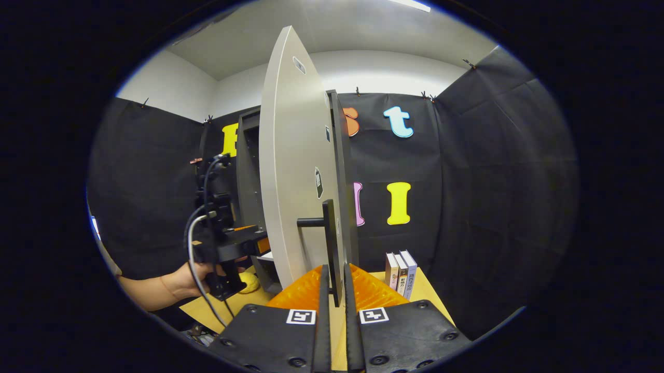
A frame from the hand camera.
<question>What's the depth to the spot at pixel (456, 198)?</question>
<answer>29.4 in</answer>
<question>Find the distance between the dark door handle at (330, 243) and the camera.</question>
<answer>5.1 in</answer>
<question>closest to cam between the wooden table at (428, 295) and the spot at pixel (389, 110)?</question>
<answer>The wooden table at (428, 295)</answer>
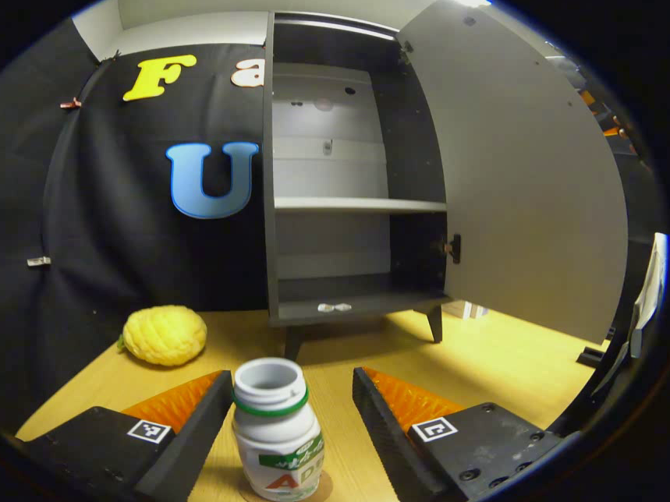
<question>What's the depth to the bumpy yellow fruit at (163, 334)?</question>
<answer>14.2 in</answer>
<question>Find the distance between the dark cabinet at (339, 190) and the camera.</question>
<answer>27.3 in</answer>
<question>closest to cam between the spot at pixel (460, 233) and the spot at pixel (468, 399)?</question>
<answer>The spot at pixel (468, 399)</answer>
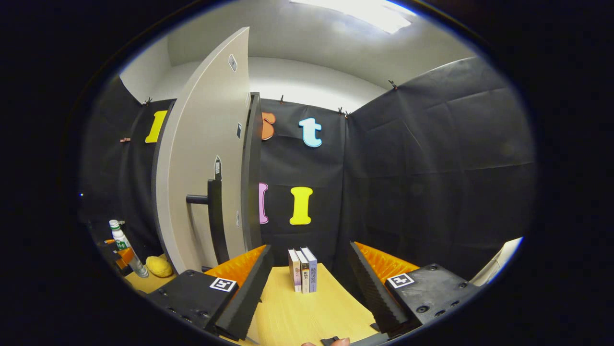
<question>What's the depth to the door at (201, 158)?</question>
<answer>5.7 in</answer>
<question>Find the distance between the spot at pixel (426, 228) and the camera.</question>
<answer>18.6 in</answer>
